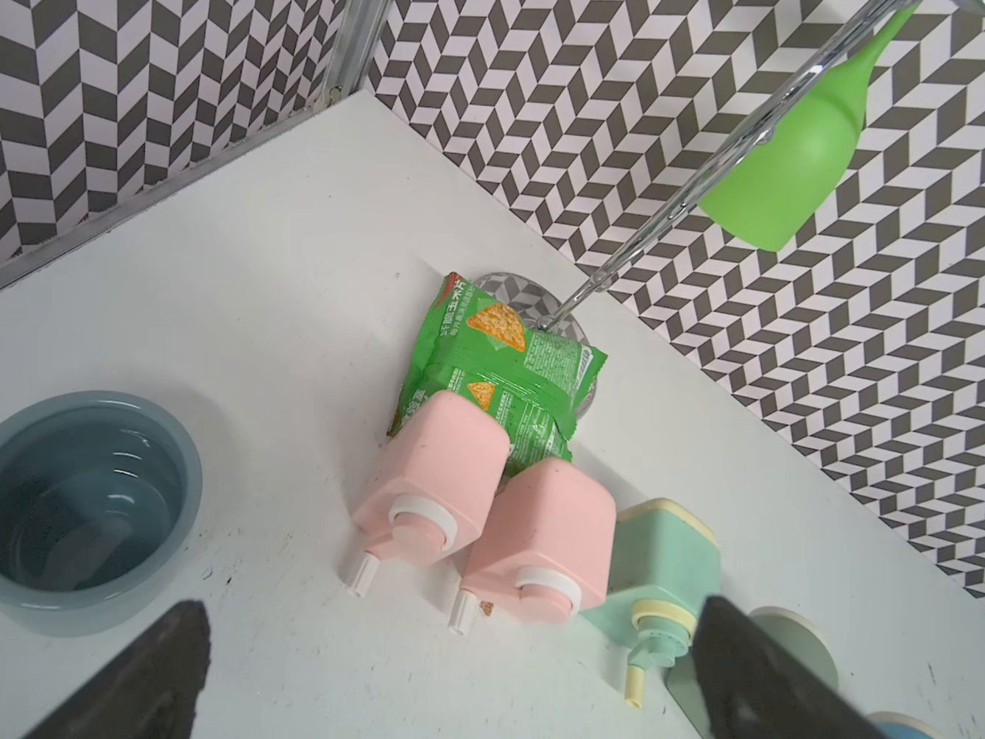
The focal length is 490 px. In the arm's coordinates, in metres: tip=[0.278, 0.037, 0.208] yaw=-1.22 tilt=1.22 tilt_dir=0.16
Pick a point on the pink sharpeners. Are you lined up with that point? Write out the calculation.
Pink sharpeners: pixel (480, 512)
Going straight down, the gripper lands at: (226, 708)
Error right in the picture ≈ 0.091 m
Error up in the picture ≈ 0.074 m
Picture right, in the arm's axes = (cos(yaw), sin(yaw)) = (cos(-1.22), sin(-1.22)) = (0.344, -0.939)
Picture up, in the arm's axes = (-sin(yaw), cos(yaw)) = (0.939, 0.344)
Move = error right * picture right + error up * picture up = 0.091 * (0.344, -0.939) + 0.074 * (0.939, 0.344) = (0.101, -0.060) m
Goal = tip + move = (0.278, 0.037) + (0.101, -0.060) = (0.379, -0.023) m
Distance to move = sqrt(0.101^2 + (-0.060)^2) = 0.117 m
Lined up (within 0.02 m)? 0.117 >= 0.02, so no
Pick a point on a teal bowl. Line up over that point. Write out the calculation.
Teal bowl: pixel (75, 512)
Going straight down, the gripper lands at: (226, 708)
Error right in the picture ≈ -0.087 m
Error up in the picture ≈ 0.064 m
Picture right, in the arm's axes = (cos(yaw), sin(yaw)) = (cos(-1.22), sin(-1.22)) = (0.344, -0.939)
Picture up, in the arm's axes = (-sin(yaw), cos(yaw)) = (0.939, 0.344)
Move = error right * picture right + error up * picture up = -0.087 * (0.344, -0.939) + 0.064 * (0.939, 0.344) = (0.030, 0.104) m
Goal = tip + move = (0.278, 0.037) + (0.030, 0.104) = (0.308, 0.141) m
Distance to move = sqrt(0.030^2 + 0.104^2) = 0.108 m
Lined up before the move (within 0.02 m)? 0.108 >= 0.02, so no
